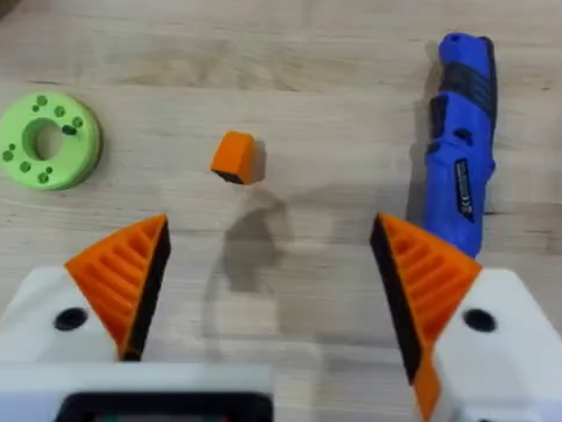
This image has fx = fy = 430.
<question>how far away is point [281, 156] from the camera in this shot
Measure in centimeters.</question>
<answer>39.0 centimeters</answer>
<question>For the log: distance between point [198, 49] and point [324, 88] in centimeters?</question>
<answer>12.3 centimeters</answer>
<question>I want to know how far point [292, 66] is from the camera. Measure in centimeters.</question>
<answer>39.3 centimeters</answer>
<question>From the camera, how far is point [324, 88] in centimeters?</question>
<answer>39.2 centimeters</answer>
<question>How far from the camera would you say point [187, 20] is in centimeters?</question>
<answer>39.4 centimeters</answer>
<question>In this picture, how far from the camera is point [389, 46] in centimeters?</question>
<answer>39.4 centimeters</answer>
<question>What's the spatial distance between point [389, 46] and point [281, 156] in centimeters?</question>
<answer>14.1 centimeters</answer>
